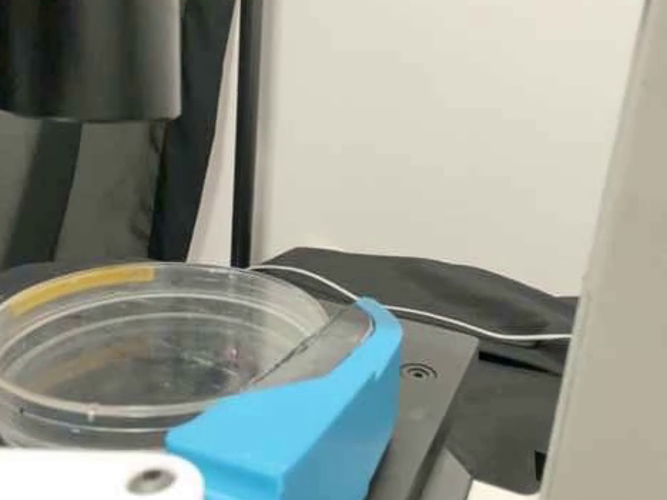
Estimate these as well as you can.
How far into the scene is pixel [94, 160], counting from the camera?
38.2 inches

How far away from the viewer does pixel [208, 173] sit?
39.7 inches

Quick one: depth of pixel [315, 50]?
33.2 inches

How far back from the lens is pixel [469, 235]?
33.5 inches

